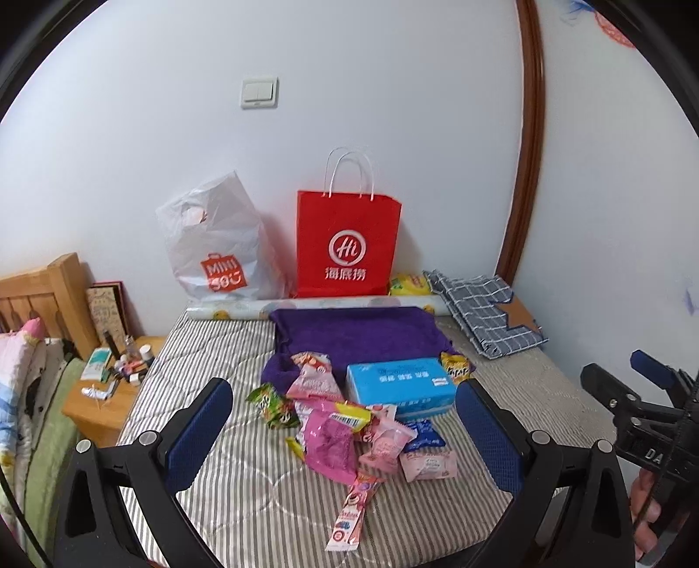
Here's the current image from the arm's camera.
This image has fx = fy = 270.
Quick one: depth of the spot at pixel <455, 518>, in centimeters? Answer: 22.7 cm.
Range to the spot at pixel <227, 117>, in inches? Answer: 19.0 in.
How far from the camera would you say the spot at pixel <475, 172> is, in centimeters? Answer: 65.5 cm.
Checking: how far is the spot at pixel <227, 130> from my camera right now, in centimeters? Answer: 50.1 cm.
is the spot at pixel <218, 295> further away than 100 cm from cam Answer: Nope.
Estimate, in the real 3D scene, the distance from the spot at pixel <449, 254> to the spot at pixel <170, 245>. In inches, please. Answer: 30.1 in.
